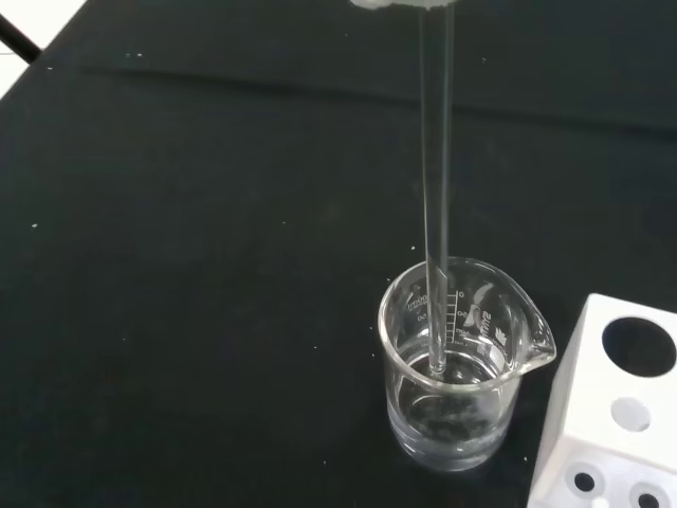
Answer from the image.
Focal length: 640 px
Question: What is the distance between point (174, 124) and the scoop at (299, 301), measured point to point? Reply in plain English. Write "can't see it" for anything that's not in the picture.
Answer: can't see it

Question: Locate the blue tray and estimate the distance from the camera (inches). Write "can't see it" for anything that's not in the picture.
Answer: can't see it

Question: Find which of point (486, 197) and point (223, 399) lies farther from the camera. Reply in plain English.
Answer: Looking at point (486, 197) and point (223, 399), the one further back is point (486, 197).

